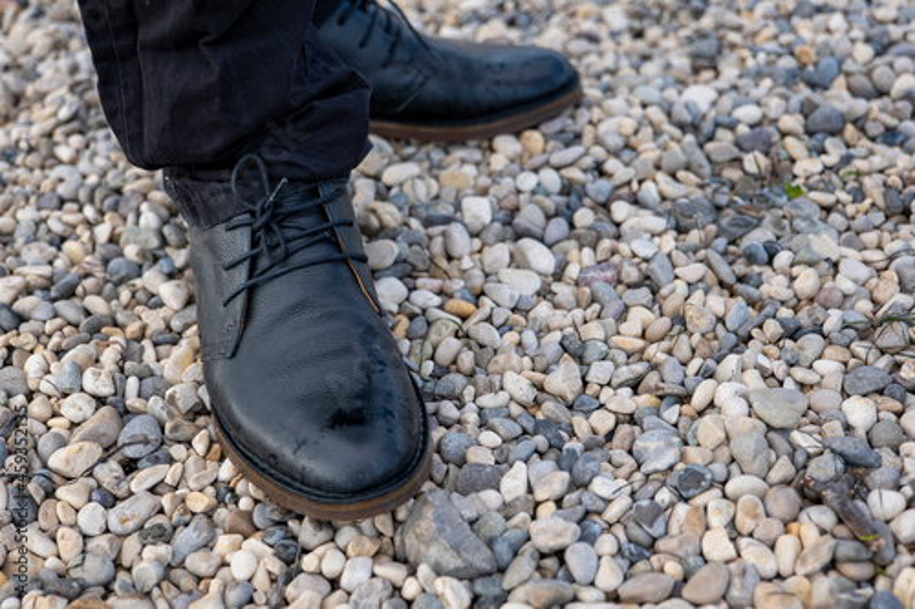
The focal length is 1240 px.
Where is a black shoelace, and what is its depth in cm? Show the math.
Position in the image: (280, 229)
Edge pixels: (233, 181), (319, 264)
Apparent size = sqrt((319 - 233)^2 + (264 - 181)^2) = 120 px
True size: about 6.5 cm
Distance from the camera = focal length * true size / apparent size = 1240 * 6.5 / 120 = 67.2 cm
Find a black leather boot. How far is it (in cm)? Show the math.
Position in the image: (302, 353)
Edge pixels: (240, 163), (357, 514)
Apparent size = sqrt((357 - 240)^2 + (514 - 163)^2) = 370 px
True size: about 19.4 cm
Distance from the camera = focal length * true size / apparent size = 1240 * 19.4 / 370 = 65.0 cm
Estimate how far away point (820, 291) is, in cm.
73.5
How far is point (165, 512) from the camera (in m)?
0.644
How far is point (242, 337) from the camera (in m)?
0.663
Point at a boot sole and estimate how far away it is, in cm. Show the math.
Position in the image: (337, 507)
Edge pixels: (229, 459), (418, 492)
Apparent size = sqrt((418 - 229)^2 + (492 - 459)^2) = 192 px
True size: about 9.4 cm
Distance from the camera = focal length * true size / apparent size = 1240 * 9.4 / 192 = 60.7 cm
